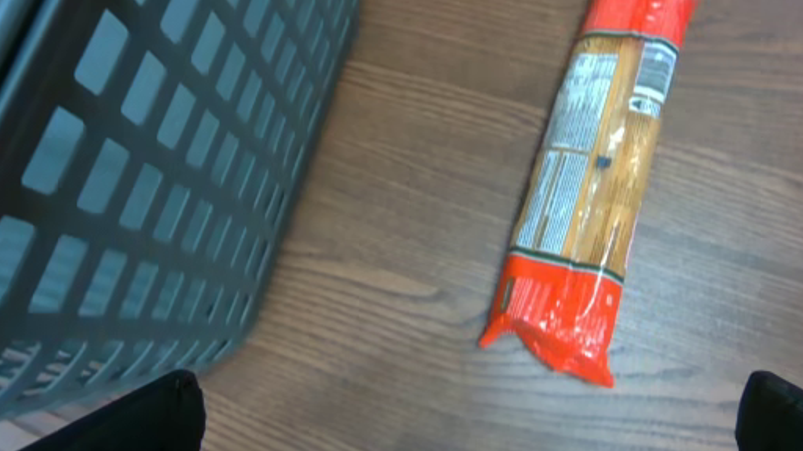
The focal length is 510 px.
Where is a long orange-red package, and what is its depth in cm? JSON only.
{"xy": [555, 306], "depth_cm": 32.5}
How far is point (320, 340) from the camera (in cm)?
36.5
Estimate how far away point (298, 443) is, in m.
0.347
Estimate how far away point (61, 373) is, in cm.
17.8
